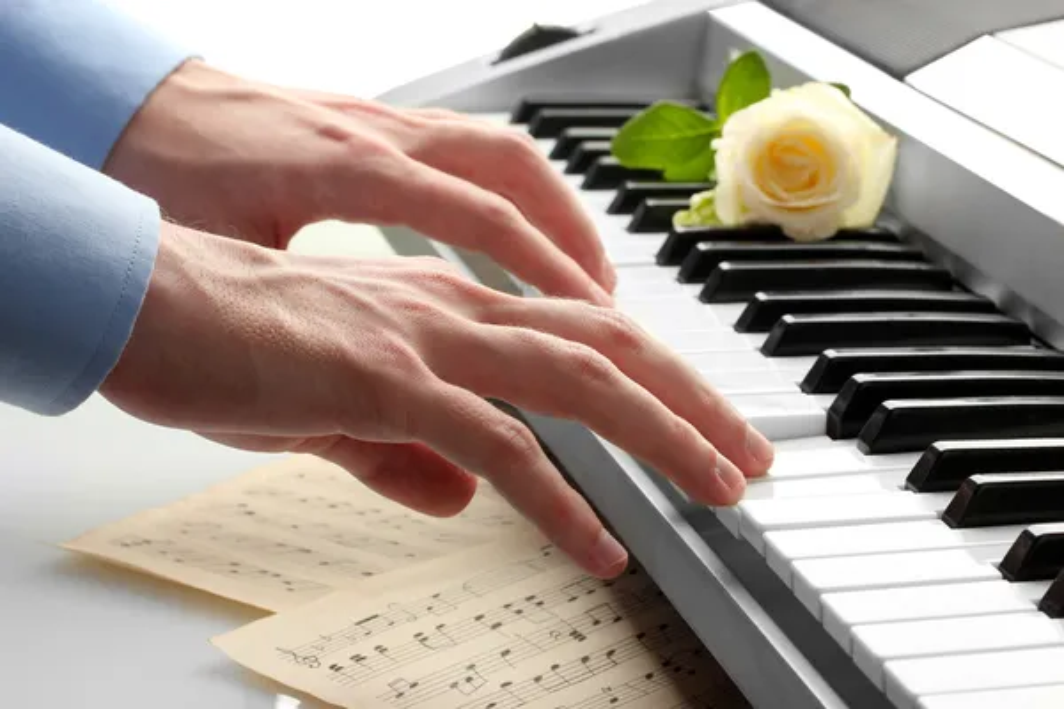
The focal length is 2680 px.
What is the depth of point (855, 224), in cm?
91.9
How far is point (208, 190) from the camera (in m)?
0.861
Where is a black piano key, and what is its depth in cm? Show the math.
Position in the image: (889, 330)
Endpoints: (768, 334), (1027, 330)
Apparent span = √((1027 - 768)² + (334 - 330)²) = 259 px
Physical span ≈ 8.0 cm
Distance from the camera = focal length · physical span / apparent span = 2680 · 8.0 / 259 = 82.8 cm
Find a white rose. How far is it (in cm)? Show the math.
Position in the image: (804, 163)
Endpoints: (717, 169), (894, 158)
Apparent span = √((894 - 717)² + (169 - 158)²) = 177 px
Physical span ≈ 6.0 cm
Distance from the camera = focal length · physical span / apparent span = 2680 · 6.0 / 177 = 90.8 cm
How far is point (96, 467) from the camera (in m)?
0.879
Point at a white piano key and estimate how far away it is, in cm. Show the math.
Position in the image: (876, 541)
Endpoints: (766, 548), (1025, 527)
Apparent span = √((1025 - 766)² + (548 - 527)²) = 260 px
Physical span ≈ 6.8 cm
Distance from the camera = focal length · physical span / apparent span = 2680 · 6.8 / 260 = 70.1 cm
